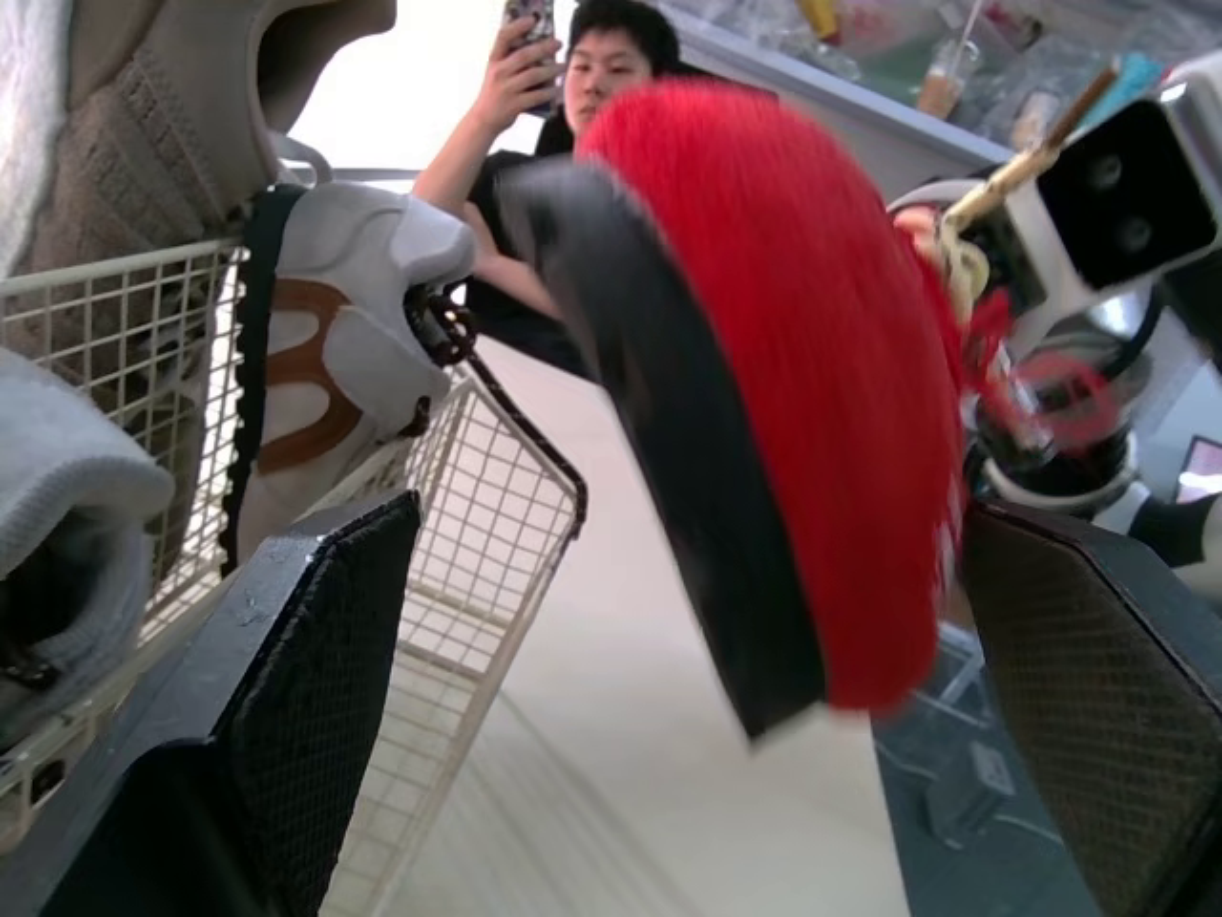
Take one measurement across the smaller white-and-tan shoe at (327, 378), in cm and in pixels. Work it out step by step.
True size ≈ 6.5 cm
Opposite edges: (238, 370), (447, 391)
Size in the image = √((447 − 238)² + (391 − 370)²) = 210 px
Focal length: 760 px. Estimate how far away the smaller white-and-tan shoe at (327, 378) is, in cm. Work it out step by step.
Depth = focal length × true size / size in the image = 760 × 6.5 / 210 = 23.5 cm
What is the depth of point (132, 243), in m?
0.215
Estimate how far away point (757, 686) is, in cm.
9.3
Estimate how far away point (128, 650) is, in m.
0.144
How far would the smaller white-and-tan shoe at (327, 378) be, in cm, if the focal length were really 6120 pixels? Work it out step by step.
Depth = focal length × true size / size in the image = 6120 × 6.5 / 210 = 189.4 cm
